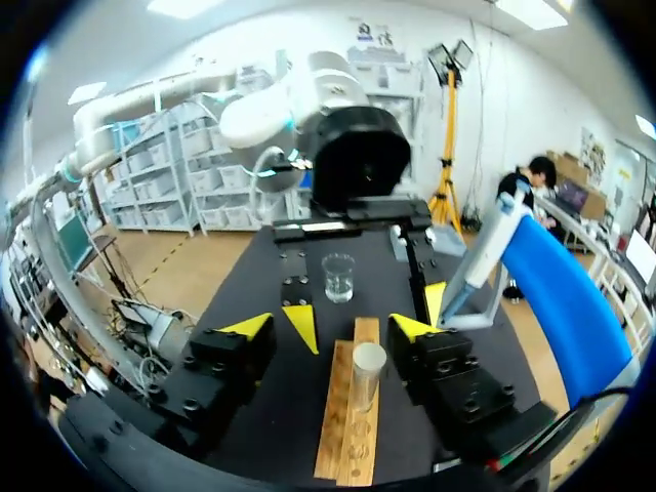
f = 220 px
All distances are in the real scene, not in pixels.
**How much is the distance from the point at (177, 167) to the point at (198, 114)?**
About 0.74 m.

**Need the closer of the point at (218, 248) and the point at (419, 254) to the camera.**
The point at (419, 254).

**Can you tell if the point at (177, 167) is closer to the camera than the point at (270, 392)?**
Nope.

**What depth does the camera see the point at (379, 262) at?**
About 0.55 m.

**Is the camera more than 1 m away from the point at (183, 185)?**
Yep.

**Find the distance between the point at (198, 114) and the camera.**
About 1.57 m.

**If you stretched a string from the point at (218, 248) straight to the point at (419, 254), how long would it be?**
About 2.24 m.

